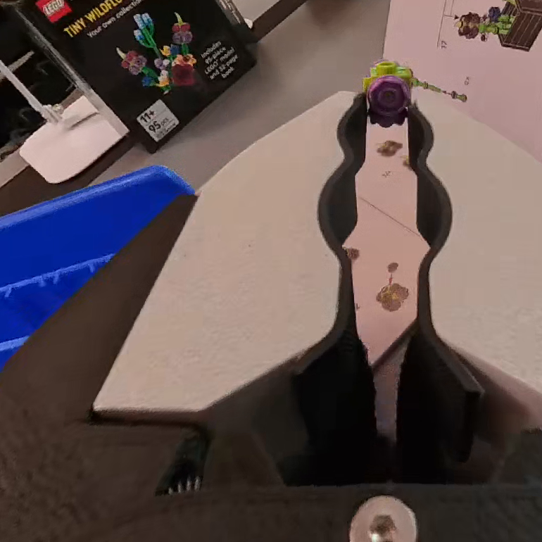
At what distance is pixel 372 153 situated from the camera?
0.292 metres

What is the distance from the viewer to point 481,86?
0.230 m

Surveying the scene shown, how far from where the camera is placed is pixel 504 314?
7.2 cm

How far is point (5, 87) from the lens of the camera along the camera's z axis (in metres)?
1.930

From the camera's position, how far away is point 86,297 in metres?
0.087

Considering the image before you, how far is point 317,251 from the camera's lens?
8.6cm

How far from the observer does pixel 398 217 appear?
0.256m

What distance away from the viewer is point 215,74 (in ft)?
1.459
